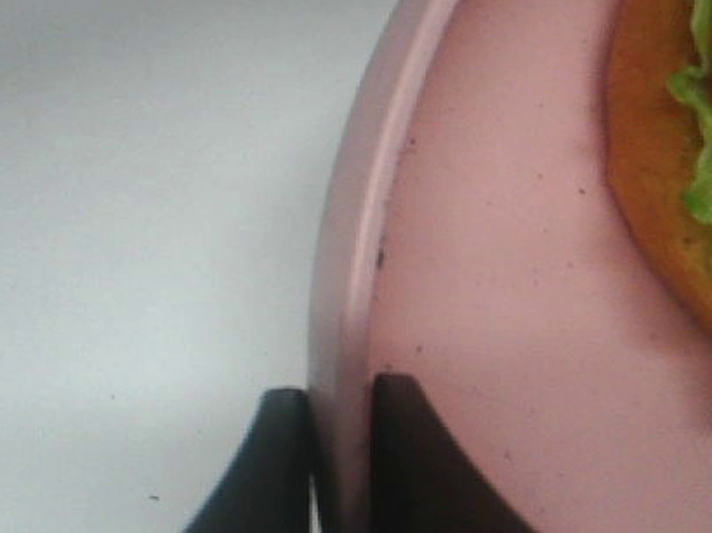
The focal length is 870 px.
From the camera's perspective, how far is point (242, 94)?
234 millimetres

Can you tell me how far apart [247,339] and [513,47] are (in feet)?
0.39

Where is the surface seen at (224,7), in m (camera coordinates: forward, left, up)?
(0.231, 0.035, 0.070)

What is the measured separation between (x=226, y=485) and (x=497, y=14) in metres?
0.10

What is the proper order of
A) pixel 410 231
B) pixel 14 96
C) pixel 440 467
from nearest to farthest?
pixel 440 467, pixel 410 231, pixel 14 96

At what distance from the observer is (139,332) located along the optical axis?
0.736 feet

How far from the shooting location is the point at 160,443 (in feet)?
0.75

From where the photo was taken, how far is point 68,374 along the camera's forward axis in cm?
21.7

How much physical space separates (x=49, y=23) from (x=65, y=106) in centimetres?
2.1

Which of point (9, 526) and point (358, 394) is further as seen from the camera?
point (9, 526)

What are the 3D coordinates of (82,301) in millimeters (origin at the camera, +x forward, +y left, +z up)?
(218, 69, -9)

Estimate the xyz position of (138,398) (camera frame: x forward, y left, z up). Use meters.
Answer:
(0.224, 0.056, -0.034)

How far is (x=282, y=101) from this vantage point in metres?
0.24

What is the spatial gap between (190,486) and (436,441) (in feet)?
0.48

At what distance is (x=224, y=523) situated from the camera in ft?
0.28

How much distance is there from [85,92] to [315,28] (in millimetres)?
66

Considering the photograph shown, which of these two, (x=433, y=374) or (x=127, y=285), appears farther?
(x=127, y=285)

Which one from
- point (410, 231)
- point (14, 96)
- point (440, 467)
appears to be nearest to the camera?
point (440, 467)

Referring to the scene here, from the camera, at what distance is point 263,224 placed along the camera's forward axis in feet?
0.78

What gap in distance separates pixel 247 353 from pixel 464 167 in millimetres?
109

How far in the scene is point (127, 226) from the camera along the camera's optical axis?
0.729 feet

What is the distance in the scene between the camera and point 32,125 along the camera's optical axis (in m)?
0.21

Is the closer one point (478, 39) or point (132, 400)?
point (478, 39)
